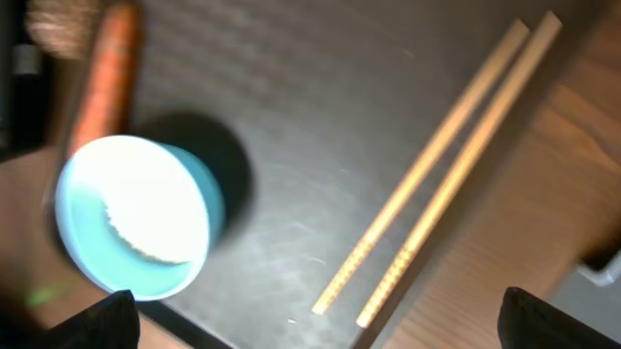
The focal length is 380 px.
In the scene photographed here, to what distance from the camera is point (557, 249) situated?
244mm

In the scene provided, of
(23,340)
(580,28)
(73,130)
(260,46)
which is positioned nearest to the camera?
(580,28)

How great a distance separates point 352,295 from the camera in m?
0.287

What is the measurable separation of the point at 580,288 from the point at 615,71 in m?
0.133

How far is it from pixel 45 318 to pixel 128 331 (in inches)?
14.81

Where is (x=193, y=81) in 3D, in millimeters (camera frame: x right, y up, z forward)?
(-88, 70, 293)

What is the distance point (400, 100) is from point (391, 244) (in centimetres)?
10.1

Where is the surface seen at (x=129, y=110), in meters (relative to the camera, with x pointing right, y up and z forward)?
(-0.145, 0.051, 0.311)

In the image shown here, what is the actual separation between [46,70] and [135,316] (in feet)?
1.000

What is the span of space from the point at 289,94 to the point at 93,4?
173 mm

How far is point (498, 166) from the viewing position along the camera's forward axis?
0.807 ft

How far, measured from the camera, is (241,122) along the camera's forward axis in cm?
28.8

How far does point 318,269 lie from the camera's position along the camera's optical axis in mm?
292

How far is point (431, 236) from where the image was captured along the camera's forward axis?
0.262 meters

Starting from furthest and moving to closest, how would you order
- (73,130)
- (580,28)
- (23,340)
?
(23,340), (73,130), (580,28)

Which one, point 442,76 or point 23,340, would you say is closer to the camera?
point 442,76

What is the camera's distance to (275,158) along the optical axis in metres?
0.286

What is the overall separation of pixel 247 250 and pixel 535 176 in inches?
8.41

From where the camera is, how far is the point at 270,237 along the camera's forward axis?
0.298 metres

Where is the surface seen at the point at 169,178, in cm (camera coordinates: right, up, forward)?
(-10.7, -0.3, 29.4)

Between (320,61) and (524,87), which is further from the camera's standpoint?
(320,61)

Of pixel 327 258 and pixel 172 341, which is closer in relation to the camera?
pixel 327 258

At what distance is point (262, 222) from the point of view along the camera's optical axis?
11.72 inches
